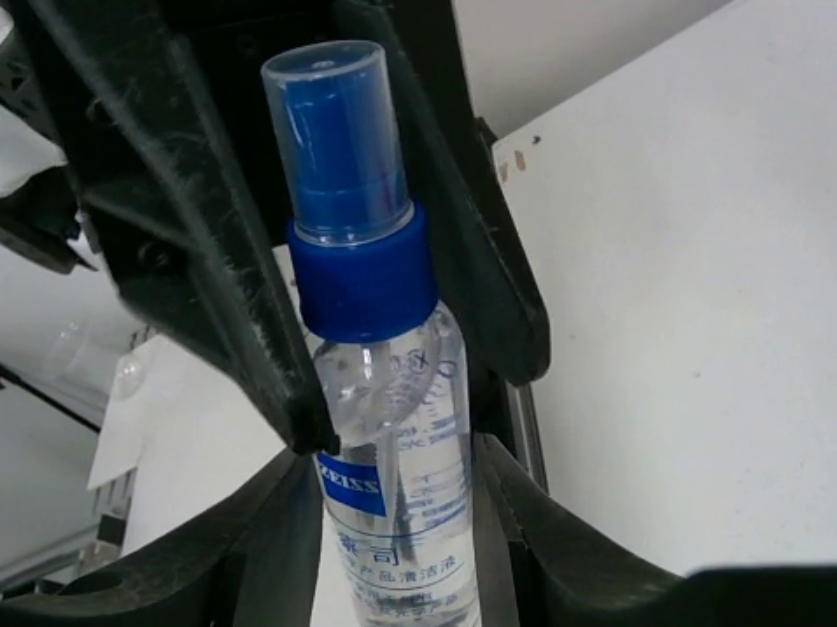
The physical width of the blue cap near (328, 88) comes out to 0.016 metres.
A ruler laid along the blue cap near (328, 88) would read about 0.028 metres.
